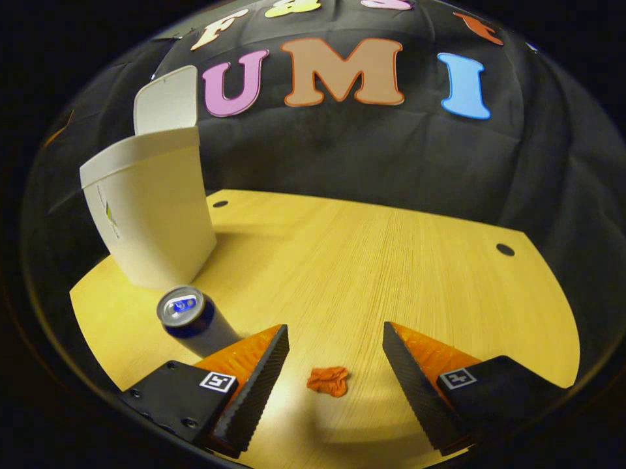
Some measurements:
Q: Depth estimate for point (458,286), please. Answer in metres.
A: Its depth is about 0.300 m.
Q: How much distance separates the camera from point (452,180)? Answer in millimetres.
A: Approximately 526 mm.
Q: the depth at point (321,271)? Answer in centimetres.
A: It's roughly 35.7 cm from the lens.
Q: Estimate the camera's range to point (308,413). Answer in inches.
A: I'd estimate 5.6 in.
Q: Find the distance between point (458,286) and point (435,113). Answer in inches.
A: Straight line: 20.8 in.
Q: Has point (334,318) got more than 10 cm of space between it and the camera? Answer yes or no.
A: Yes
